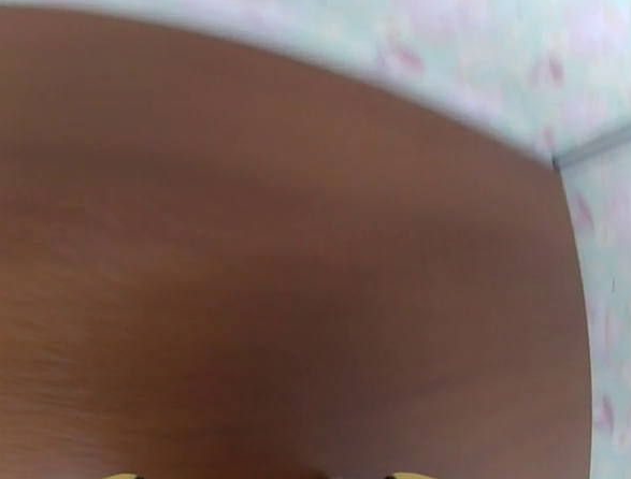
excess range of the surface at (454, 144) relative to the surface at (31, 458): 11 inches.
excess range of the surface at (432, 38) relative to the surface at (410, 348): 3 inches.
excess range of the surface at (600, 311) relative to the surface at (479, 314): 8 inches.
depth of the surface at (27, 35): 9 inches.
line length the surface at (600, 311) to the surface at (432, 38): 20 inches.
